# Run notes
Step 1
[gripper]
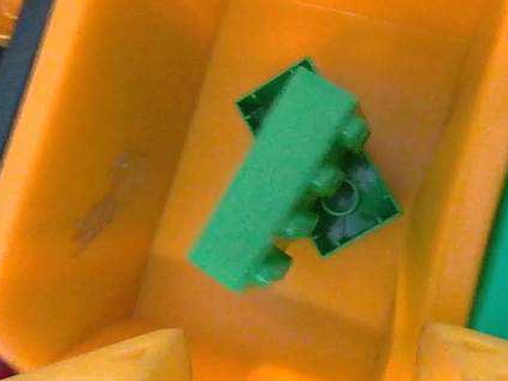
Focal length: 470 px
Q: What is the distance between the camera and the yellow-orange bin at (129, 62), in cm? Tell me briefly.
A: Around 14.7 cm.
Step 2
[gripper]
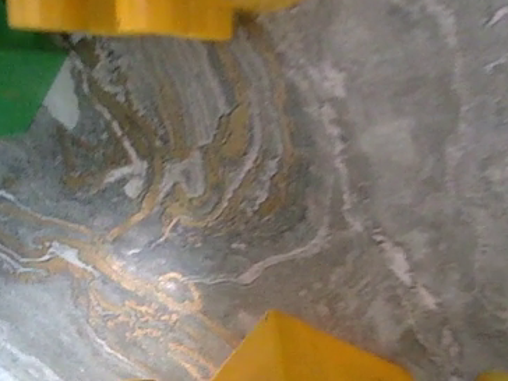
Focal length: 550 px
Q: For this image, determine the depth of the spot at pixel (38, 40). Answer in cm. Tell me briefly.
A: 9.9 cm from the camera.
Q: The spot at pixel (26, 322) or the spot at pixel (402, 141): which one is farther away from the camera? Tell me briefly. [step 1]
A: The spot at pixel (402, 141), by depth.
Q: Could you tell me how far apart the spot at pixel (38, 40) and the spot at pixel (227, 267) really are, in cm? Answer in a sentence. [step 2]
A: The distance is about 5.3 cm.
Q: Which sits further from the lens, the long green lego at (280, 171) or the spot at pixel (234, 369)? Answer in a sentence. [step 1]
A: That's the spot at pixel (234, 369).
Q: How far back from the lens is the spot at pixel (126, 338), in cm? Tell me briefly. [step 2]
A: Somewhere near 11.6 cm.
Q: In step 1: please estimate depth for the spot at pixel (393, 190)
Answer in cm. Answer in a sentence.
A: I'd estimate 17.1 cm.
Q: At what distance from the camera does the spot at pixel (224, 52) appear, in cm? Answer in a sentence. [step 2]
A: The spot at pixel (224, 52) sits about 9.6 cm away.
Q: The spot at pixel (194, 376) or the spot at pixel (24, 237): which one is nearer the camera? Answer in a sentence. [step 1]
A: That's the spot at pixel (24, 237).
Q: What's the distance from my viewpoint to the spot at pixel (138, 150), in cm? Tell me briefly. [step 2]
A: Somewhere near 10.5 cm.
